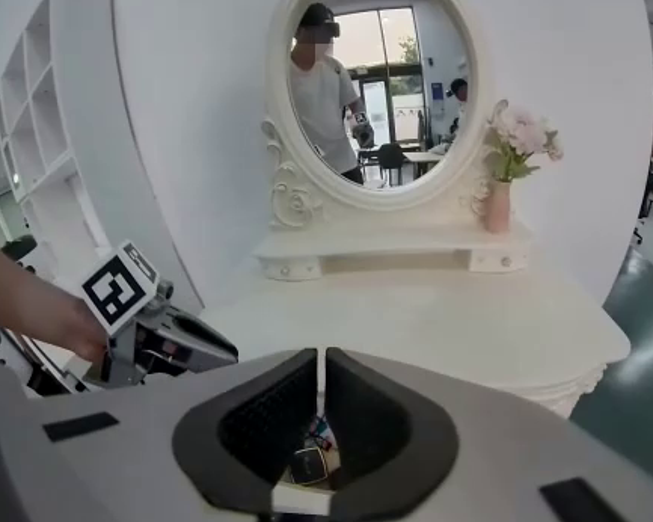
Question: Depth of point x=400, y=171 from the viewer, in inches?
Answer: 22.2 inches.

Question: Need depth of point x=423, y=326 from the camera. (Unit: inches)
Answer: 17.0 inches.

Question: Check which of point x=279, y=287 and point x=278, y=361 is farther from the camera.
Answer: Point x=279, y=287.

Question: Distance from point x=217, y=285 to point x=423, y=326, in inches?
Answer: 31.8 inches.

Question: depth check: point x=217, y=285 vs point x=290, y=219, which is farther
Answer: Point x=217, y=285.

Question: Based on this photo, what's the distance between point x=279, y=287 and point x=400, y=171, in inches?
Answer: 17.6 inches.

